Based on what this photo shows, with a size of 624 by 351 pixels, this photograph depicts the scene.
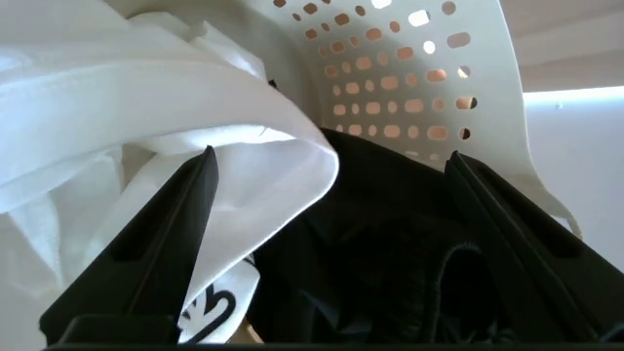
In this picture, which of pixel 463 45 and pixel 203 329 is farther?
pixel 463 45

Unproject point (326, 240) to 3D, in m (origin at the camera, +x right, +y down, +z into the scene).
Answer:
(0.011, 0.052, 0.259)

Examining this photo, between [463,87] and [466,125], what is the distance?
44mm

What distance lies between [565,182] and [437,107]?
19.16 inches

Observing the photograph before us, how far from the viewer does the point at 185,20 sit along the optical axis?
42.3 cm

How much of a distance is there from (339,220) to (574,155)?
0.676 meters

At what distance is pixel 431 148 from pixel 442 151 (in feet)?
0.049

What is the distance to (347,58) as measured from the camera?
0.459 m

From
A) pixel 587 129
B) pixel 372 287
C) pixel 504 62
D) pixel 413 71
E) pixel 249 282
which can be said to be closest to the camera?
pixel 249 282

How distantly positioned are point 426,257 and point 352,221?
0.073 metres

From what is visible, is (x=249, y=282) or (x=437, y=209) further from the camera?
(x=437, y=209)

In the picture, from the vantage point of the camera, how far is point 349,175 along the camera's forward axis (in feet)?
1.057

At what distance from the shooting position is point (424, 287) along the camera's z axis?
0.695 feet

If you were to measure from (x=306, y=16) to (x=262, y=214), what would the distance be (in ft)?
1.184

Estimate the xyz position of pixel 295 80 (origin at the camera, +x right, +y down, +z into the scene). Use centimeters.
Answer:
(-2.7, -15.4, 51.4)

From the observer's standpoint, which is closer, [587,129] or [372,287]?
[372,287]

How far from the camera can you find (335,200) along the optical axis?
0.293m

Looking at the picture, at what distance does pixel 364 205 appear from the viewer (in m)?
0.288

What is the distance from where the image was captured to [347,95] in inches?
19.31

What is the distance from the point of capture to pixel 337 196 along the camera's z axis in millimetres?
297

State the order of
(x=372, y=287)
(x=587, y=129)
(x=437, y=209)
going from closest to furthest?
(x=372, y=287) → (x=437, y=209) → (x=587, y=129)

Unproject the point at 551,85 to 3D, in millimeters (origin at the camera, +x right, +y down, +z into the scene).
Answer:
(531, -203, 709)

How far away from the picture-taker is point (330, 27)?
43.8cm
